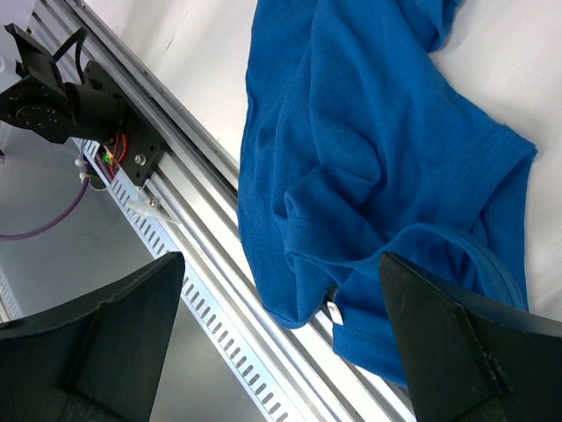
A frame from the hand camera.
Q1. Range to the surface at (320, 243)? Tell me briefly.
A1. 234 millimetres or so.

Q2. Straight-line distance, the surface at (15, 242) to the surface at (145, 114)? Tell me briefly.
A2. It's about 410 millimetres.

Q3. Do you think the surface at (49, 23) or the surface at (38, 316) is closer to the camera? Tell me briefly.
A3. Pretty sure it's the surface at (38, 316).

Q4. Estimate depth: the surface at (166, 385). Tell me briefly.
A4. The camera is 415 millimetres from the surface at (166, 385).

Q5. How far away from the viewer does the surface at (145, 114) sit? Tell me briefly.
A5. Estimated at 427 millimetres.

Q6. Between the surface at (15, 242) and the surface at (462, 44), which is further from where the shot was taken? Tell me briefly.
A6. The surface at (15, 242) is farther.

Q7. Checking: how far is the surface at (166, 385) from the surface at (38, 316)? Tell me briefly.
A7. Best guess: 389 millimetres.

